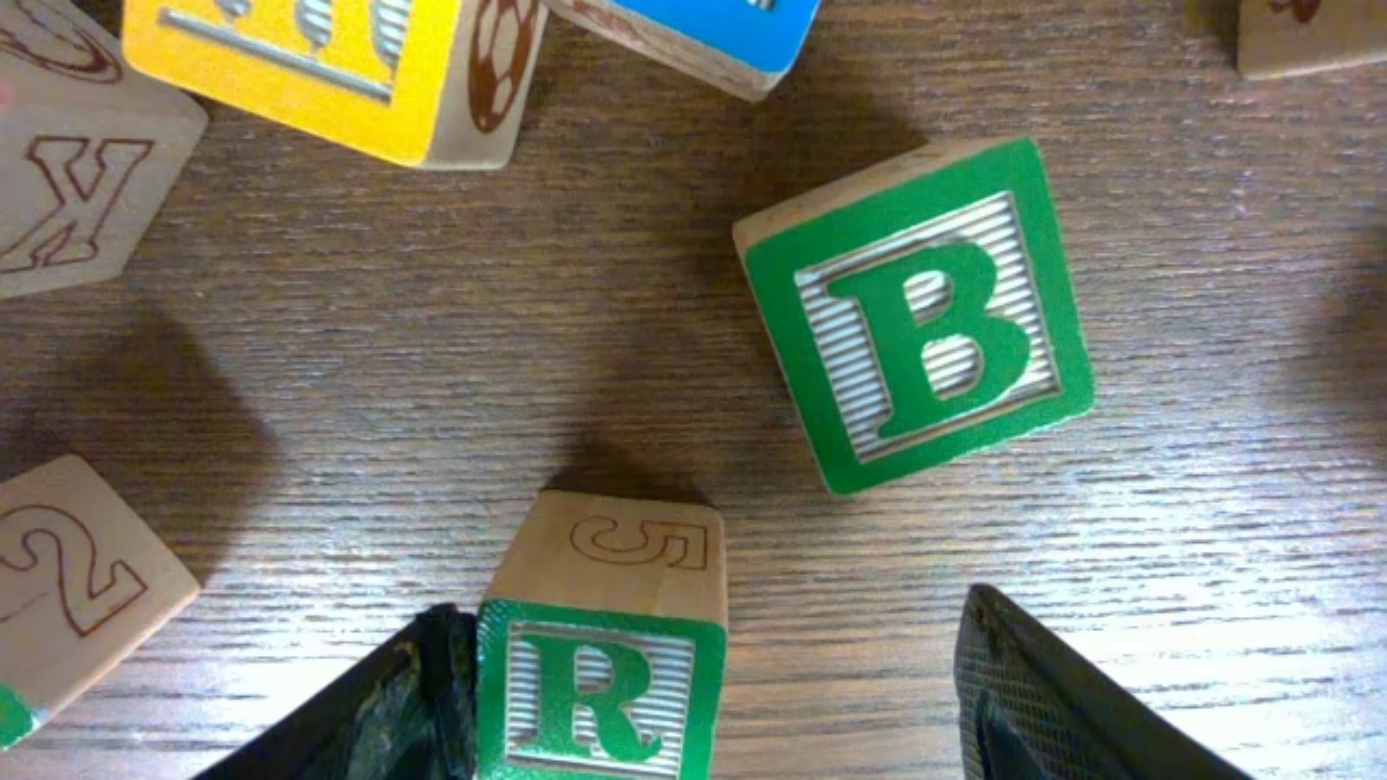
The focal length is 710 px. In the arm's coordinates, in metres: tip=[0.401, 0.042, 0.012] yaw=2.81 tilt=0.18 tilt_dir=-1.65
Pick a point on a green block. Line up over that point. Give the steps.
Green block: at (599, 681)
Spot straight below the gripper: (686, 640)
Offset right in the picture ~ -0.010 m
Offset up in the picture ~ 0.001 m
Picture right, in the arm's axes = (cos(yaw), sin(yaw)) = (cos(2.81), sin(2.81)) = (-0.946, 0.326)
Picture up, in the arm's axes = (-sin(yaw), cos(yaw)) = (-0.326, -0.946)
Move = offset right * picture right + offset up * picture up = -0.010 * (-0.946, 0.326) + 0.001 * (-0.326, -0.946) = (0.009, -0.004) m
New position = tip + move = (0.401, 0.042) + (0.009, -0.004) = (0.410, 0.038) m
Distance to move = sqrt(0.009**2 + (-0.004)**2) = 0.010 m
Lined up already (within 0.02 m)? 0.010 < 0.02, so yes
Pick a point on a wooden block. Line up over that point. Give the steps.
Wooden block: at (98, 583)
Spot straight below the gripper: (686, 640)
Offset right in the picture ~ -0.090 m
Offset up in the picture ~ 0.001 m
Picture right, in the arm's axes = (cos(yaw), sin(yaw)) = (cos(2.81), sin(2.81)) = (-0.946, 0.326)
Picture up, in the arm's axes = (-sin(yaw), cos(yaw)) = (-0.326, -0.946)
Move = offset right * picture right + offset up * picture up = -0.090 * (-0.946, 0.326) + 0.001 * (-0.326, -0.946) = (0.085, -0.030) m
New position = tip + move = (0.401, 0.042) + (0.085, -0.030) = (0.486, 0.012) m
Distance to move = sqrt(0.085**2 + (-0.030)**2) = 0.090 m
Lined up already (within 0.02 m)? 0.090 >= 0.02, so no
